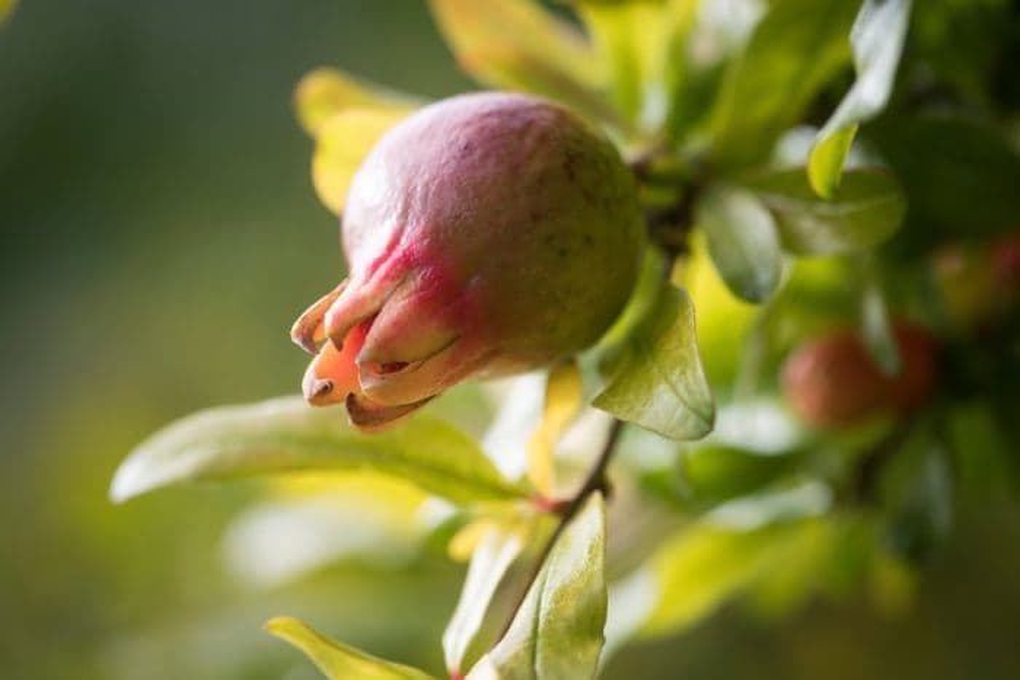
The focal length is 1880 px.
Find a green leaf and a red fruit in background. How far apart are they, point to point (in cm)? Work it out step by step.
Green leaf: at (309, 450), depth ~ 26.7 cm
Red fruit in background: at (857, 377), depth ~ 30.6 cm
Gap across the image ~ 8.6 cm
Depth gap = 30.6 - 26.7 = 3.9 cm
Total distance = sqrt(gap across the image**2 + depth gap**2) = sqrt(8.6**2 + 3.9**2) = 9.4 cm
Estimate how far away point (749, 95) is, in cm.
27.3
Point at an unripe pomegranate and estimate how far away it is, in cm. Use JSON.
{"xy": [472, 254], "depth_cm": 23.2}
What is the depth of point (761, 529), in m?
0.332
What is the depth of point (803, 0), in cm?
26.4
